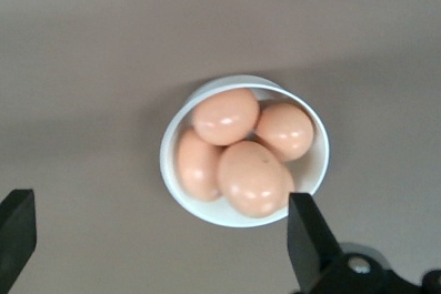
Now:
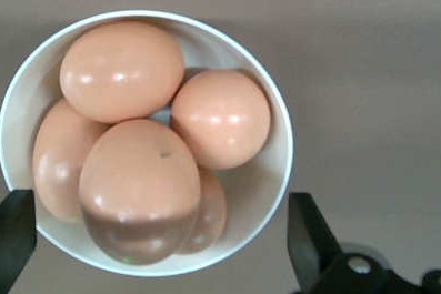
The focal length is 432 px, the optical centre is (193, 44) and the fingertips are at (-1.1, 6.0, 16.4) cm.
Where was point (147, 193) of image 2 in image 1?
[260, 182]
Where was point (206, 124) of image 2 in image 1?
[279, 139]
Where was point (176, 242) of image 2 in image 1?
[277, 204]
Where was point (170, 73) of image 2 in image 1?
[253, 112]
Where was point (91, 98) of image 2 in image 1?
[214, 134]
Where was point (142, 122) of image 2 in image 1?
[245, 143]
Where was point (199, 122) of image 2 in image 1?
[275, 138]
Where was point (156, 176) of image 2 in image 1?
[263, 173]
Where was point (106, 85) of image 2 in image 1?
[220, 127]
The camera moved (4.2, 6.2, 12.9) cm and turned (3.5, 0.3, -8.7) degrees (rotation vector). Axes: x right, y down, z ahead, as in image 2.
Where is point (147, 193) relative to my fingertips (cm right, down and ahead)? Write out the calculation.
In image 1: (260, 182)
Lens distortion: small
Without the rotation = (260, 182) rotated by (-3.5, -0.3, 8.7) degrees = (235, 220)
Parallax in x = 235 - 147 = 88 px
Pixels from centre = 235 - 193 = 42 px
Depth = (focal length · move right - pixels from centre · move ahead) / parallax = (432 · 4.2 - 42 · 12.9) / 88 = (1814.4 - 541.8) / 88 = 1272.6 / 88 = 14.5 cm
Right of the camera = (x - centre x) · depth / focal length = (147 - 193) · 14.5 / 432 = -1.5 cm
Down from the camera = (y - centre y) · depth / focal length = (193 - 44) · 14.5 / 432 = 5.0 cm
Offset = (right, down, depth) - fingertips = (-1.5, 5.0, 14.5) - (-1.1, 6.0, 16.4) = (-0.4, -1.0, -1.9) cm
Between the fingers? maybe
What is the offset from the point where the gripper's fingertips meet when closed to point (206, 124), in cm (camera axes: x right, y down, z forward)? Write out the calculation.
In image 1: (279, 139)
Lens distortion: small
Without the rotation = (279, 139) rotated by (-3.5, -0.3, 8.7) degrees = (260, 179)
Parallax in y = 179 - 124 = 55 px
Pixels from centre = 179 - 44 = 135 px
Depth = (focal length · move down - pixels from centre · move ahead) / parallax = (432 · 6.2 - 135 · 12.9) / 55 = (2678.4 - 1741.5) / 55 = 936.9 / 55 = 17.0 cm
Right of the camera = (x - centre x) · depth / focal length = (206 - 193) · 17.0 / 432 = 0.5 cm
Down from the camera = (y - centre y) · depth / focal length = (124 - 44) · 17.0 / 432 = 3.1 cm
Offset = (right, down, depth) - fingertips = (0.5, 3.1, 17.0) - (-1.1, 6.0, 16.4) = (1.6, -2.9, 0.6) cm
Between the fingers? no
